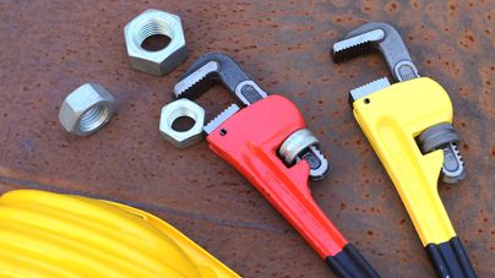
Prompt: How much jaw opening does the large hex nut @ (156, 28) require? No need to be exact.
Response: Maybe 2 inches.

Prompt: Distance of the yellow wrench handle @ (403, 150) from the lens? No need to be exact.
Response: Around 31 inches.

